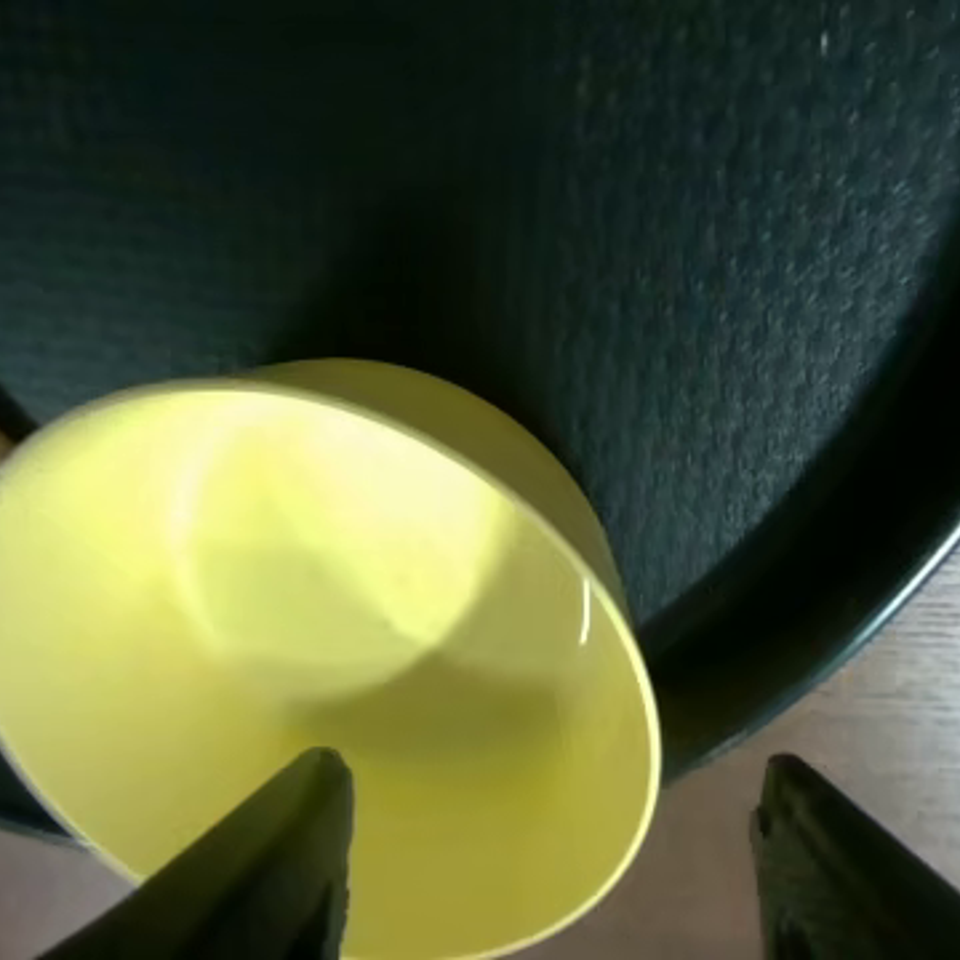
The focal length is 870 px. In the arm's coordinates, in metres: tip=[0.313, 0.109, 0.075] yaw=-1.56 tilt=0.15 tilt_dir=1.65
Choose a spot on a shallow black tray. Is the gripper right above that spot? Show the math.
Shallow black tray: at (734, 225)
Spot straight below the gripper: (602, 532)
Error right in the image: about 0.019 m
Error up in the image: about 0.049 m
Image right, in the arm's axes = (cos(yaw), sin(yaw)) = (cos(-1.56), sin(-1.56)) = (0.011, -1.000)
Image up, in the arm's axes = (-sin(yaw), cos(yaw)) = (1.000, 0.011)
Move = error right * image right + error up * image up = 0.019 * (0.011, -1.000) + 0.049 * (1.000, 0.011) = (0.049, -0.018) m
Target = tip + move = (0.313, 0.109) + (0.049, -0.018) = (0.362, 0.091) m
Distance to move = sqrt(0.049^2 + (-0.018)^2) = 0.052 m
Lined up (within 0.02 m)? 0.052 >= 0.02, so no
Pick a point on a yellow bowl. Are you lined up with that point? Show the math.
Yellow bowl: at (284, 569)
Spot straight below the gripper: (602, 532)
Error right in the image: about -0.068 m
Error up in the image: about -0.023 m
Image right, in the arm's axes = (cos(yaw), sin(yaw)) = (cos(-1.56), sin(-1.56)) = (0.011, -1.000)
Image up, in the arm's axes = (-sin(yaw), cos(yaw)) = (1.000, 0.011)
Move = error right * image right + error up * image up = -0.068 * (0.011, -1.000) + (-0.023) * (1.000, 0.011) = (-0.024, 0.068) m
Target = tip + move = (0.313, 0.109) + (-0.024, 0.068) = (0.289, 0.177) m
Distance to move = sqrt((-0.024)^2 + 0.068^2) = 0.072 m
Lined up (within 0.02 m)? 0.072 >= 0.02, so no
